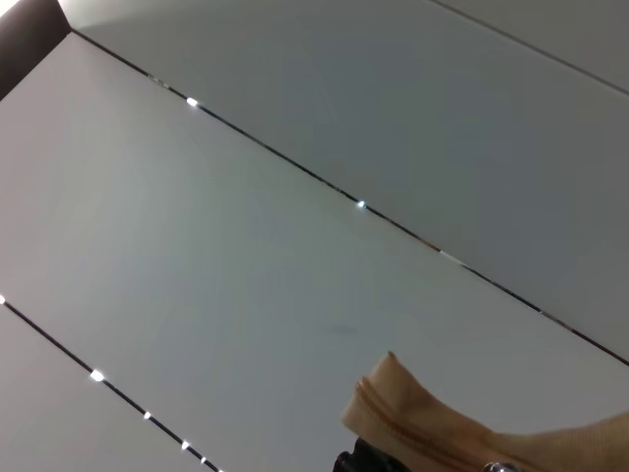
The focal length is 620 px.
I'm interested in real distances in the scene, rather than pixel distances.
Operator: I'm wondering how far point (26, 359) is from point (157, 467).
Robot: 0.233 metres
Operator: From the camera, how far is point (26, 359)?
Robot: 0.838 metres
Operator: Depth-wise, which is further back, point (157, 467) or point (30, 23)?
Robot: point (30, 23)
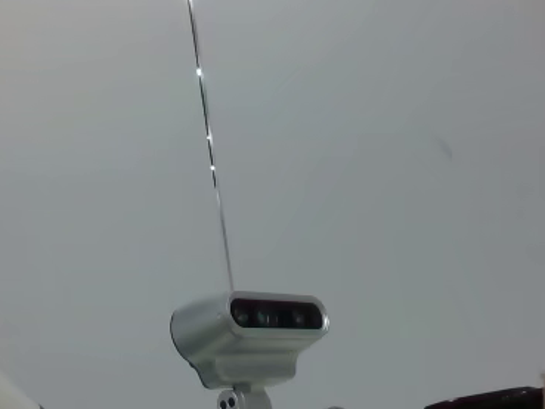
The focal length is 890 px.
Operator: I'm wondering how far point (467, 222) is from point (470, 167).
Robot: 0.057 metres
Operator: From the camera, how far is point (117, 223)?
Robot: 0.833 metres
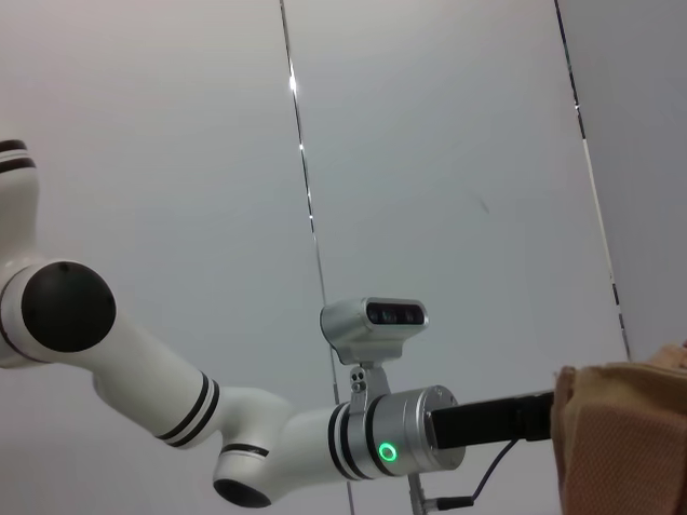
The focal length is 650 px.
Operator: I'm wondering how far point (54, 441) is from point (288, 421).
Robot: 0.347 metres
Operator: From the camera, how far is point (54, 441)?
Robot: 0.742 metres
